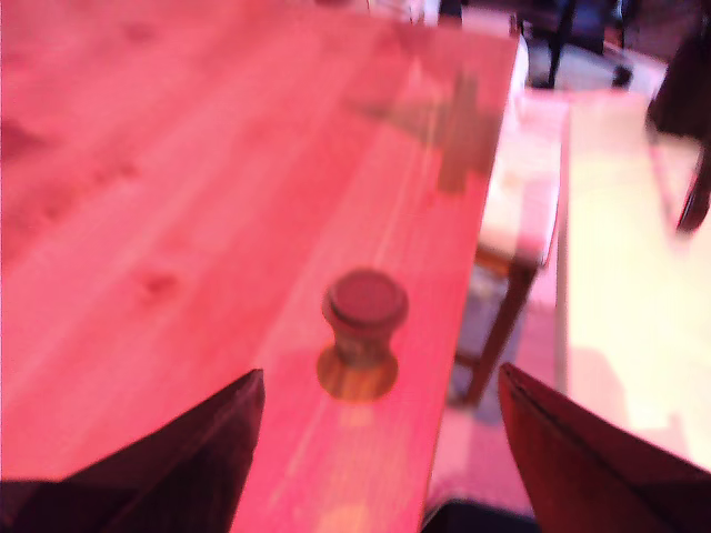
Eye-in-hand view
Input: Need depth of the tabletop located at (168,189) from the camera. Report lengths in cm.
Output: Approximately 31.1 centimetres.
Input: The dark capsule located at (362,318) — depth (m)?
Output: Approximately 0.198 metres.
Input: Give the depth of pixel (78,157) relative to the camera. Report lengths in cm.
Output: It's roughly 32.7 centimetres from the lens.
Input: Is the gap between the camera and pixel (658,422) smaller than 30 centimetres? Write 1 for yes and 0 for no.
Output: 1
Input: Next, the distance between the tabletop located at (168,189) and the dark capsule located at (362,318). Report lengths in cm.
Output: About 17.8 centimetres, straight-line.
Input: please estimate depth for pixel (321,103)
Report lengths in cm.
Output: 39.9 centimetres, roughly.
